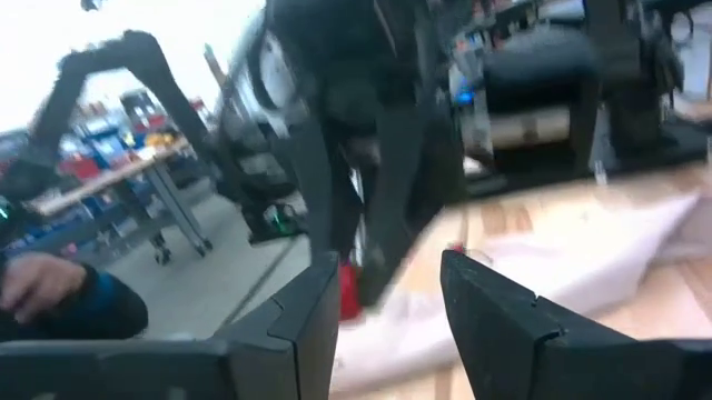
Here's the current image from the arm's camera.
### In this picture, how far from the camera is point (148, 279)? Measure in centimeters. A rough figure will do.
316 cm

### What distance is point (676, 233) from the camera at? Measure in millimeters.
302 mm

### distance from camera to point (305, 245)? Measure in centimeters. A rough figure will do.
265 cm

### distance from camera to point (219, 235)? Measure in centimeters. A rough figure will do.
353 cm

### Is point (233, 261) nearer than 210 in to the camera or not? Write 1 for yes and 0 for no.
1

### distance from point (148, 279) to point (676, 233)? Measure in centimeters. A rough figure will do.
361 cm

